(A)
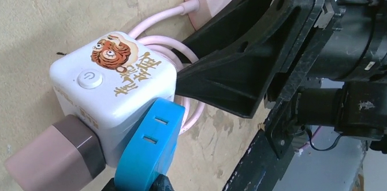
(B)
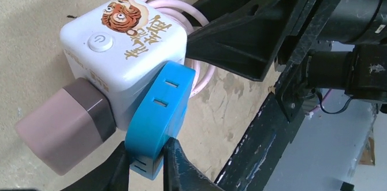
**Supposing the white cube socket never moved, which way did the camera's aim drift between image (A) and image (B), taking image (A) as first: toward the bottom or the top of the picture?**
the bottom

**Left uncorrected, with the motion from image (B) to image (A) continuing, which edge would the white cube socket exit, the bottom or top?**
bottom

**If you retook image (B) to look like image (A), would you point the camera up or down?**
up

